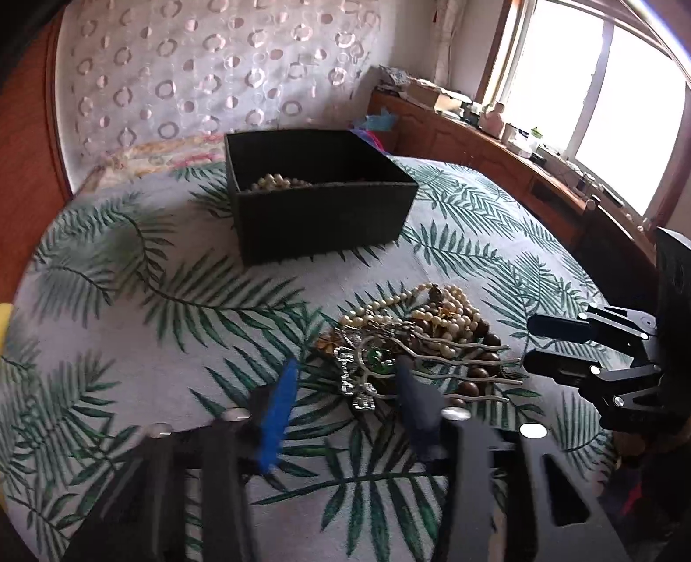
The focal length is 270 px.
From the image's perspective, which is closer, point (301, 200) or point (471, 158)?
point (301, 200)

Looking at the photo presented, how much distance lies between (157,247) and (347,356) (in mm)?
165

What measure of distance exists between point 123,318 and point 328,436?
142 millimetres

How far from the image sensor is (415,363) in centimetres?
14.2

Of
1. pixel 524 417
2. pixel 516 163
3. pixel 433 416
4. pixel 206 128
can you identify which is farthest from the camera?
pixel 206 128

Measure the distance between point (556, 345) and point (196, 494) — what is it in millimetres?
276

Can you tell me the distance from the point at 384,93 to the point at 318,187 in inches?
84.61

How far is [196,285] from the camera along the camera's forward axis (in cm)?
15.6

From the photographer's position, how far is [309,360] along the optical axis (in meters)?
0.138

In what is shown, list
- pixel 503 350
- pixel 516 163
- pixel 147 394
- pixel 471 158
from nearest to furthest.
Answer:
pixel 147 394
pixel 503 350
pixel 516 163
pixel 471 158

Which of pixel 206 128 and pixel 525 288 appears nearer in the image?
pixel 525 288

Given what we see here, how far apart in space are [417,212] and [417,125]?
1.679 metres

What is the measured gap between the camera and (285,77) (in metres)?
1.507

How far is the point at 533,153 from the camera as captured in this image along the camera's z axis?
1171 mm

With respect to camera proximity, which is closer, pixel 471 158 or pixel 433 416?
pixel 433 416

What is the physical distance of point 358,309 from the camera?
0.548 feet

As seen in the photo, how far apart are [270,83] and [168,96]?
73.3 centimetres

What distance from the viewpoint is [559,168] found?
42.98 inches

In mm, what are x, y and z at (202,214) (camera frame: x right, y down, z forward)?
(-124, -59, 207)

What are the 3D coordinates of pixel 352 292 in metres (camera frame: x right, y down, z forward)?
(0.004, 0.007, 0.176)

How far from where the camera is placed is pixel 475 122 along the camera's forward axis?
1.447 metres

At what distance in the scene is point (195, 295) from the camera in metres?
0.151

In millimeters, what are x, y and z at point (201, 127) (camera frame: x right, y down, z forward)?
(-1026, -1120, 1506)
